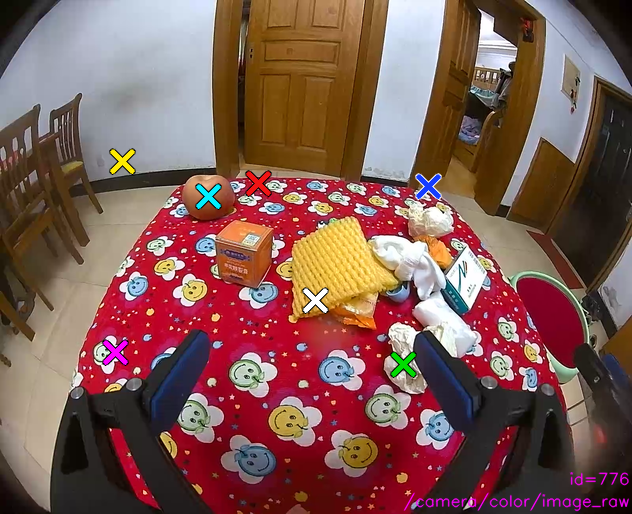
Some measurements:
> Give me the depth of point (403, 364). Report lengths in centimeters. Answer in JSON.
{"value_cm": 16.2}
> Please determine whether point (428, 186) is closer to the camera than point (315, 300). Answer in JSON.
{"value": false}
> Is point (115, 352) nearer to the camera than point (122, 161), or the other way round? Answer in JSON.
{"value": "point (115, 352)"}
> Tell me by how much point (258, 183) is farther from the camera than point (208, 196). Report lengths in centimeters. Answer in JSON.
{"value_cm": 11.3}
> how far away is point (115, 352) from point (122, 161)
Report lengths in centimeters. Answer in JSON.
{"value_cm": 194.5}
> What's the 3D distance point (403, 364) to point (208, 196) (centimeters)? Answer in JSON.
{"value_cm": 29.8}
